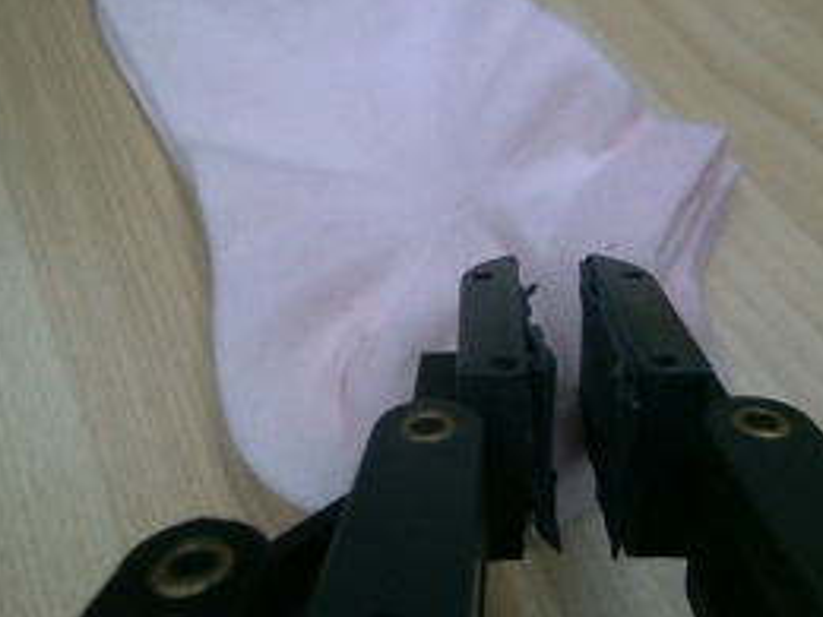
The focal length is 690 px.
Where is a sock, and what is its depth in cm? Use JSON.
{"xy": [425, 172], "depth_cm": 12.3}
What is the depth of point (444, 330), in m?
0.101
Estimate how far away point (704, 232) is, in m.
0.129
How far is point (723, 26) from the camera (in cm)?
16.8
